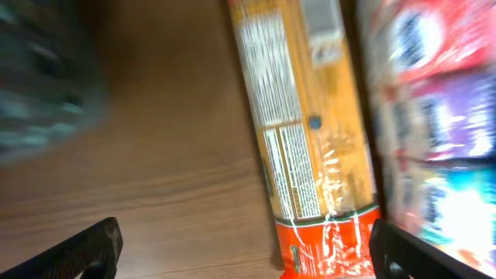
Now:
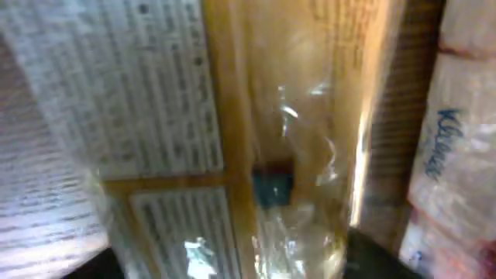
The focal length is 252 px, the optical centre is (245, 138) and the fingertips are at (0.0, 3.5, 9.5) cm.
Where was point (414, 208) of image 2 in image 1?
[380, 156]
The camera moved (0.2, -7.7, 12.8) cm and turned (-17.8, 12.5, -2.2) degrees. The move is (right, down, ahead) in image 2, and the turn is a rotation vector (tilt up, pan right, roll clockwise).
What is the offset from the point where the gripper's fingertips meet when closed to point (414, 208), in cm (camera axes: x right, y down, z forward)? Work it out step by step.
Same point in image 1: (380, 156)
Lens distortion: small
Without the rotation = (380, 156) rotated by (17.8, -12.5, 2.2) degrees = (318, 82)
Parallax in y = 82 − 208 = -126 px
Pixels from centre = 82 − 138 = -56 px
Depth = (focal length × move down − pixels from centre × move ahead) ÷ parallax = (252 × (-7.7) − (-56) × 12.8) ÷ (-126) = (-1940.4 − (-716.8)) ÷ (-126) = -1223.6 ÷ (-126) = 9.7 cm
Right of the camera = (x − centre x) × depth ÷ focal length = (414 − 245) × 9.7 ÷ 252 = 6.5 cm
Down from the camera = (y − centre y) × depth ÷ focal length = (208 − 138) × 9.7 ÷ 252 = 2.7 cm
Offset = (right, down, depth) − fingertips = (6.5, 2.7, 9.7) − (0.0, 3.5, 9.5) = (6.5, -0.8, 0.2) cm
Between the fingers? no
